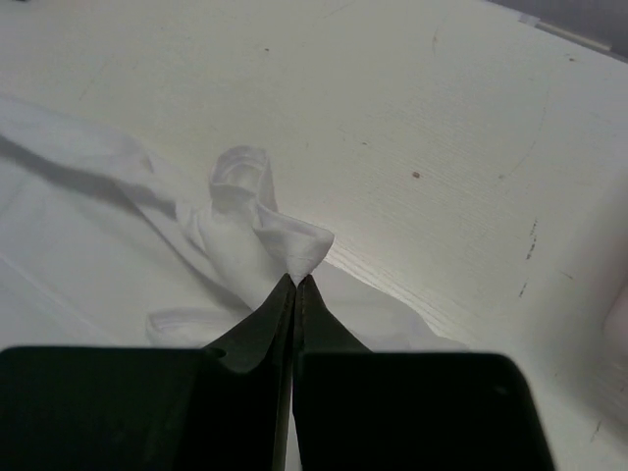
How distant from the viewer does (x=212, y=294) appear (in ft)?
1.02

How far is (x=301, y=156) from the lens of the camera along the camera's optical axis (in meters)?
0.35

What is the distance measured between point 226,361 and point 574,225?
335mm

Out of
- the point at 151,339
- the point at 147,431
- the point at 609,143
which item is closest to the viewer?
the point at 147,431

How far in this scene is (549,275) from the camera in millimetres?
298

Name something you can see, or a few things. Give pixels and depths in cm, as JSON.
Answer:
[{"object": "cloth bunches", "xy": [265, 222], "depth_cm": 19.7}]

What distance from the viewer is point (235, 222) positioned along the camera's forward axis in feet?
1.03

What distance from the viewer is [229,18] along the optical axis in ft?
1.37

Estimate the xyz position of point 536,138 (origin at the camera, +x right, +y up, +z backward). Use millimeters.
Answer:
(199, 92, -342)

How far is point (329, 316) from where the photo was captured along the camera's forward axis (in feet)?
0.33

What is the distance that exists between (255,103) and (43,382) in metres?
0.37

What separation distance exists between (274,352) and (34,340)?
1.050ft

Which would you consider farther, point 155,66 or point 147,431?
point 155,66

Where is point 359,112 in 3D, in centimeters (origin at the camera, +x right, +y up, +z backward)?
(4.3, 12.2, -36.3)

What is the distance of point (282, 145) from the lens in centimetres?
35.6

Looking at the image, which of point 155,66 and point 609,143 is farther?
point 155,66

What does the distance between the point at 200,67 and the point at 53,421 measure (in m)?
0.42

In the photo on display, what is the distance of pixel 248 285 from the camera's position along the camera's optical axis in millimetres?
298
